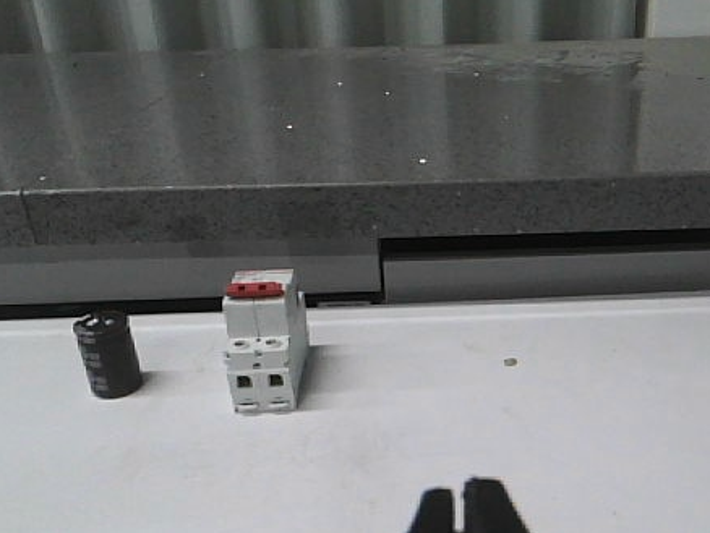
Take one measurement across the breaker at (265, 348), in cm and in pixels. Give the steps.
Real size ~ 8.1 cm
Endpoints: (263, 271), (268, 411)
Apparent size = sqrt((268 - 263)**2 + (411 - 271)**2) = 140 px
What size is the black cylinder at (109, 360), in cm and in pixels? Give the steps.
Real size ~ 5.2 cm
Endpoints: (97, 311), (118, 396)
Apparent size = sqrt((118 - 97)**2 + (396 - 311)**2) = 88 px
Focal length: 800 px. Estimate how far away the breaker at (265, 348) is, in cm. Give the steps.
Depth = focal length * real size / apparent size = 800 * 8.1 / 140 = 46.3 cm
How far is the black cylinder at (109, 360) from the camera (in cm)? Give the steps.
Depth = focal length * real size / apparent size = 800 * 5.2 / 88 = 47.3 cm
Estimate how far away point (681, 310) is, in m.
0.568
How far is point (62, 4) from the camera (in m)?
1.021
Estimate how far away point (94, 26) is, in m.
1.051
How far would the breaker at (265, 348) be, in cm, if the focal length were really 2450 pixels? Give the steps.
Depth = focal length * real size / apparent size = 2450 * 8.1 / 140 = 141.8 cm
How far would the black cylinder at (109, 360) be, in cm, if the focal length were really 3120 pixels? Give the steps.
Depth = focal length * real size / apparent size = 3120 * 5.2 / 88 = 184.4 cm
